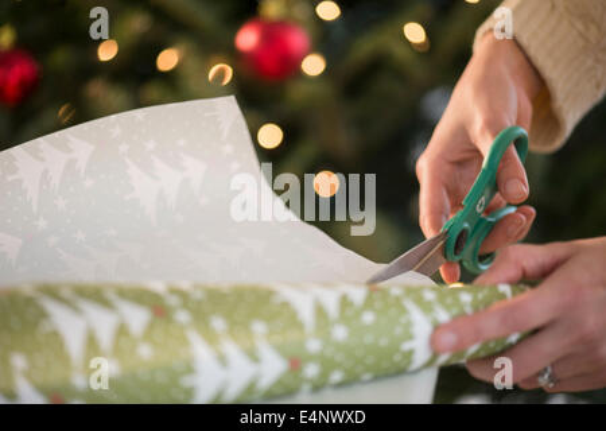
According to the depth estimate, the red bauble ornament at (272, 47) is 86 cm from the camera.
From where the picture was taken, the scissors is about 55 cm away.
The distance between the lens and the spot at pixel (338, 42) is 95 cm.
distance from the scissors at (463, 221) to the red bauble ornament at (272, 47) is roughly 38 cm
